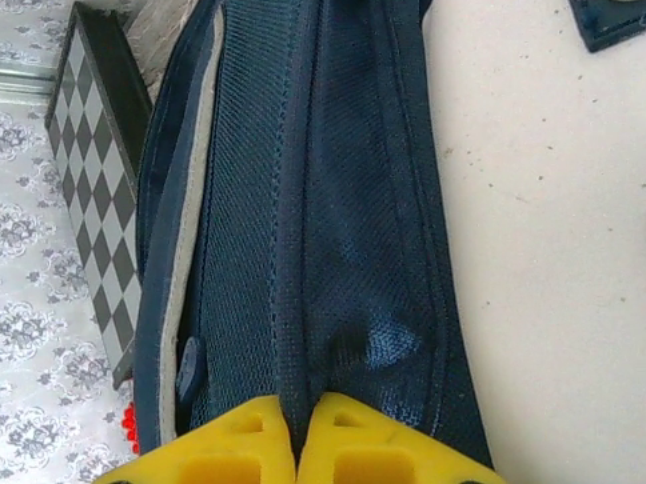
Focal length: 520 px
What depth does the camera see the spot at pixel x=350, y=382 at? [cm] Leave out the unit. 9.8
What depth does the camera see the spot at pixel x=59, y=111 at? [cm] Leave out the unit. 58.2
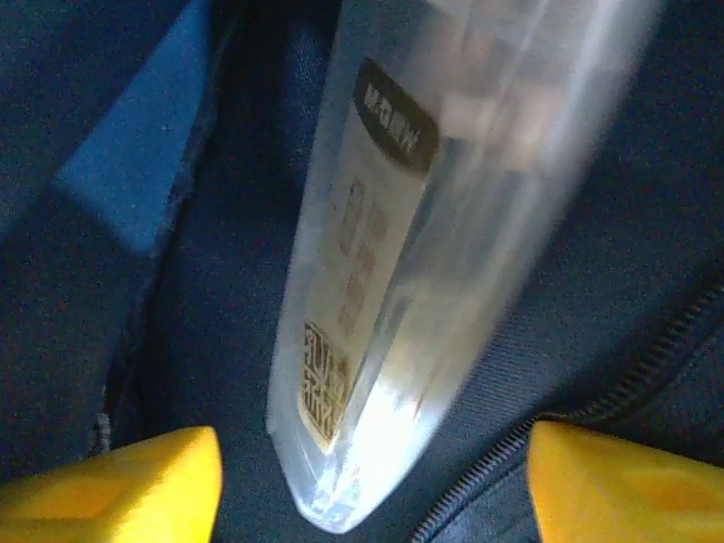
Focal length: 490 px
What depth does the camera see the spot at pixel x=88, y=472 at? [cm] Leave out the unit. 7.4
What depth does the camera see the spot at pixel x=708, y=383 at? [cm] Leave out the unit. 7.4
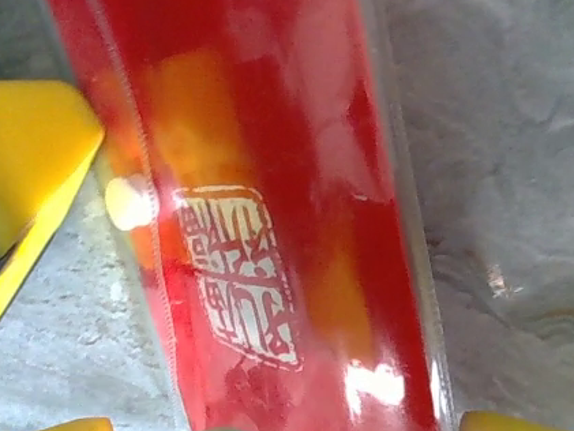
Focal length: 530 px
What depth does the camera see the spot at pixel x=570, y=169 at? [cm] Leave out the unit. 8.2
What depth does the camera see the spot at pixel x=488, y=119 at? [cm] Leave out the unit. 8.6
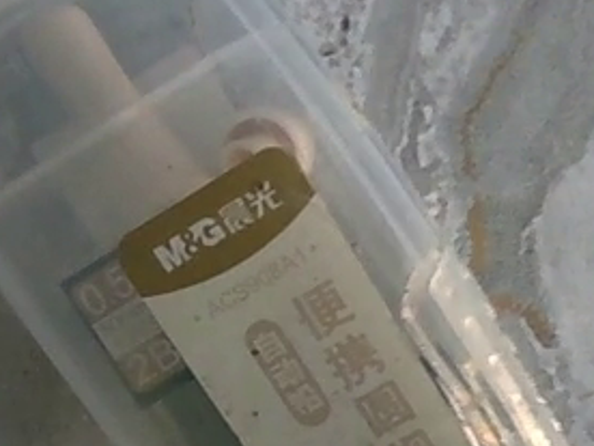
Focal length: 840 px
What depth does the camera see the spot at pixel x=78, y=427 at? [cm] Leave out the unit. 11.5
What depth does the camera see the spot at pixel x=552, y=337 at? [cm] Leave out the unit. 10.7
